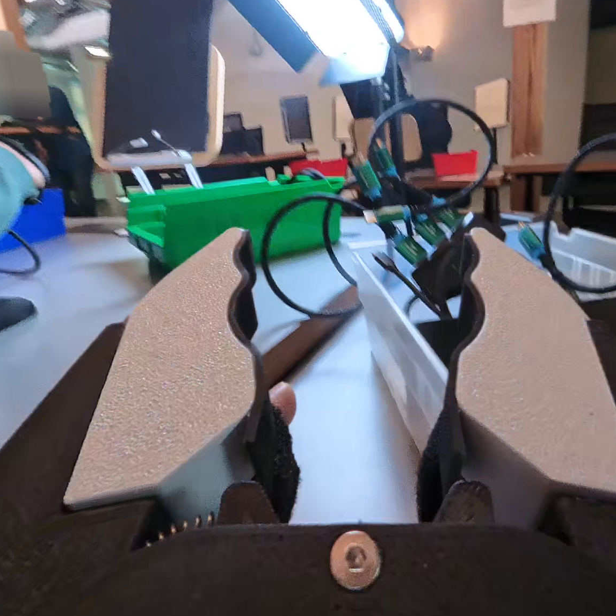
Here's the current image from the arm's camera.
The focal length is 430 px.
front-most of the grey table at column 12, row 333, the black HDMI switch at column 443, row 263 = the black HDMI switch
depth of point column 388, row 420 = 0.317 m
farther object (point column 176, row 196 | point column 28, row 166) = point column 176, row 196
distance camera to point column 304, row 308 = 0.423 m
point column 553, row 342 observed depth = 0.079 m
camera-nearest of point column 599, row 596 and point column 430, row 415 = point column 599, row 596
